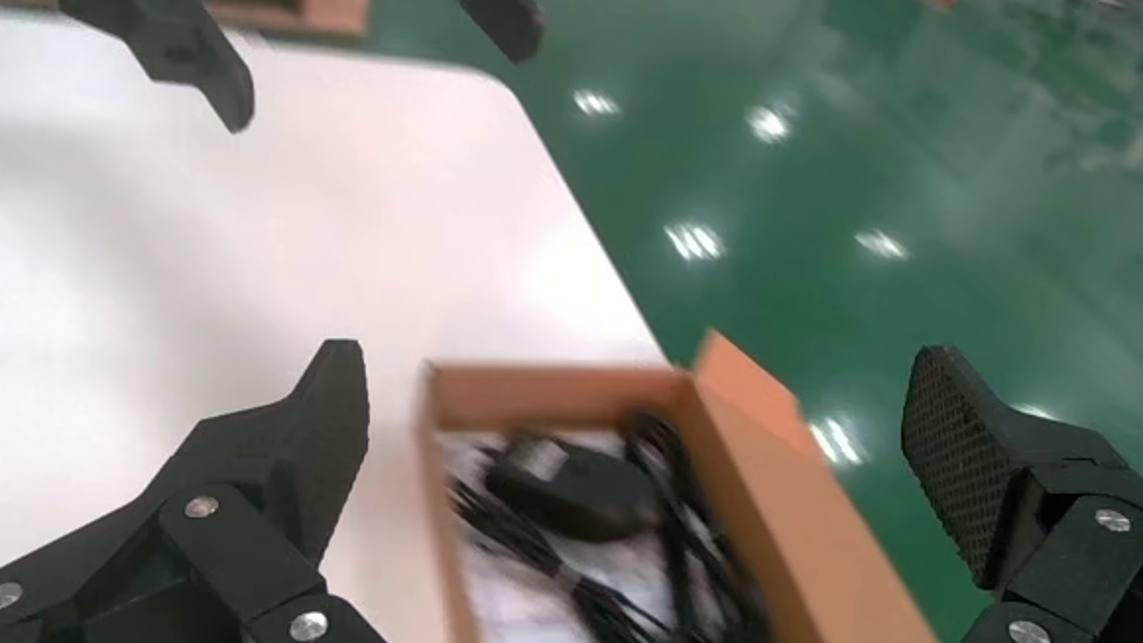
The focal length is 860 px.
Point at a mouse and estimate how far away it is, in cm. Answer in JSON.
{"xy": [565, 488], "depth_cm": 48.4}
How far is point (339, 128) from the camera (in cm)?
80.0
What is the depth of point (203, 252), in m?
0.634
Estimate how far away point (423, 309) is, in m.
0.652
